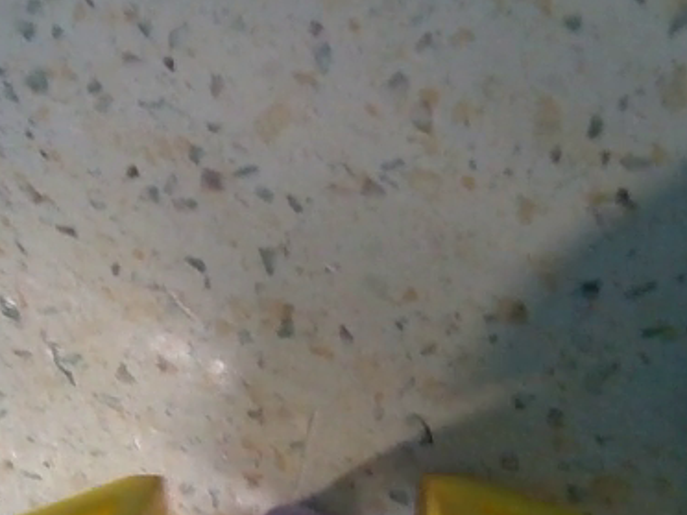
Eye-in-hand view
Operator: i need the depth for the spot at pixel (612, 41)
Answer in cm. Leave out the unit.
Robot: 7.8
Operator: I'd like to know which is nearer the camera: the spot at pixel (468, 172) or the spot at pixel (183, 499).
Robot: spot at pixel (468, 172)
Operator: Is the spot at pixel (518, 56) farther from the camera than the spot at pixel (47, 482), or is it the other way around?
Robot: spot at pixel (47, 482)
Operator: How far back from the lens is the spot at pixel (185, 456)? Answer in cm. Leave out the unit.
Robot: 10.5
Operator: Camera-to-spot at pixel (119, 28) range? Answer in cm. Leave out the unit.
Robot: 9.1
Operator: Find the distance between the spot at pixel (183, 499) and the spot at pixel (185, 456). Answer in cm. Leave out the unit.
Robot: 0.7
